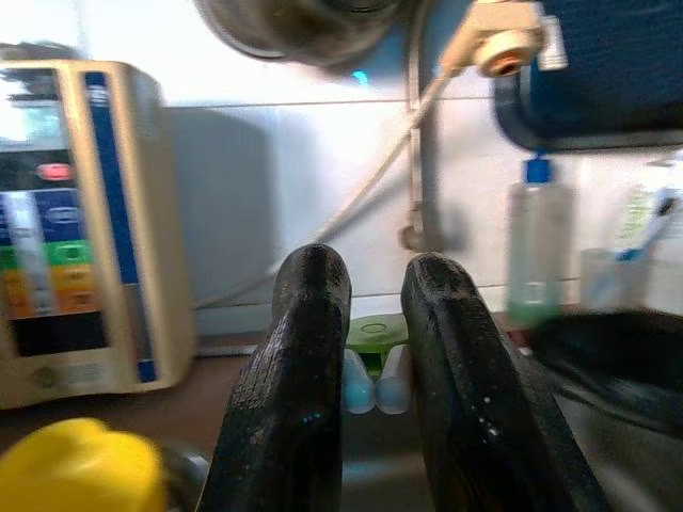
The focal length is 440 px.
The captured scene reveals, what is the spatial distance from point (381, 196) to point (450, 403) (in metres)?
0.473

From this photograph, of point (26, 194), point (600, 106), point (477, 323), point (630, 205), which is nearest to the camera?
point (477, 323)

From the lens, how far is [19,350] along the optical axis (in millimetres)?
340

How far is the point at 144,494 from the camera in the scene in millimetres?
220

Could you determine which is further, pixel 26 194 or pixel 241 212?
pixel 241 212

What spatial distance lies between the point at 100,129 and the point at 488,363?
13.64 inches

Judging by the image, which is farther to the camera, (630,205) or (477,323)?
(630,205)

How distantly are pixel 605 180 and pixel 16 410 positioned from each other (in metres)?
0.691

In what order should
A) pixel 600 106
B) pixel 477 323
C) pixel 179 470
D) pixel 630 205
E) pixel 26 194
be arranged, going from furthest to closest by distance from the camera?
pixel 630 205
pixel 600 106
pixel 26 194
pixel 179 470
pixel 477 323

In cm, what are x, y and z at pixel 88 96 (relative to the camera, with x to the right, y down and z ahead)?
(-18.9, -11.7, 31.5)

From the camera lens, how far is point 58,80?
1.018ft

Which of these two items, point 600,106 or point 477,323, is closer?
point 477,323

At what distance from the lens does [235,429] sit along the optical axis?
0.058 meters

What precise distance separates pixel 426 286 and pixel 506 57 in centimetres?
30.7

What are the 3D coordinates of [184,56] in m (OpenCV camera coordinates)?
(-0.179, -0.223, 0.479)

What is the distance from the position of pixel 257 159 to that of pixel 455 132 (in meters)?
0.242

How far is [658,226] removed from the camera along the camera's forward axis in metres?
0.480

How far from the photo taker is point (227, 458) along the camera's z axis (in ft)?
0.182

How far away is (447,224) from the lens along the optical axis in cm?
54.1

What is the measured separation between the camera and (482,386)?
60 mm

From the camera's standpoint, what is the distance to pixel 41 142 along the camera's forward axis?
31.5 centimetres

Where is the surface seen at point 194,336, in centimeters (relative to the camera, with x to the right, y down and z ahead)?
(-15.5, 8.5, 44.6)

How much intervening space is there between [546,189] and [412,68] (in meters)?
0.208
